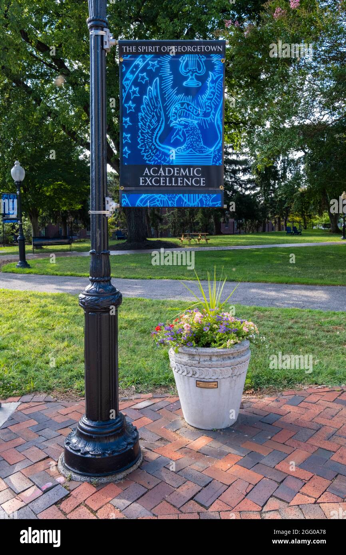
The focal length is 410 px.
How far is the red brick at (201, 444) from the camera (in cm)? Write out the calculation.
Edge pixels: (187, 448), (212, 438)
True size ~ 20.9 cm
Apparent size = sqrt((212 - 187)**2 + (448 - 438)**2) = 27 px
Depth = focal length * true size / apparent size = 410 * 20.9 / 27 = 317.4 cm
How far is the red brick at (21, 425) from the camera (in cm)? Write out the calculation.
Edge pixels: (10, 430), (36, 421)
True size ~ 23.5 cm
Apparent size = sqrt((36 - 10)**2 + (430 - 421)**2) = 28 px
Depth = focal length * true size / apparent size = 410 * 23.5 / 28 = 344.1 cm
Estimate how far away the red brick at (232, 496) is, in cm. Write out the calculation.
Edge pixels: (224, 503), (245, 482)
True size ~ 18.5 cm
Apparent size = sqrt((245 - 224)**2 + (503 - 482)**2) = 30 px
Depth = focal length * true size / apparent size = 410 * 18.5 / 30 = 252.8 cm
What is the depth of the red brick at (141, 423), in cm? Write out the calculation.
Edge pixels: (133, 425), (148, 418)
True size ~ 14.8 cm
Apparent size = sqrt((148 - 133)**2 + (425 - 418)**2) = 17 px
Depth = focal length * true size / apparent size = 410 * 14.8 / 17 = 356.9 cm
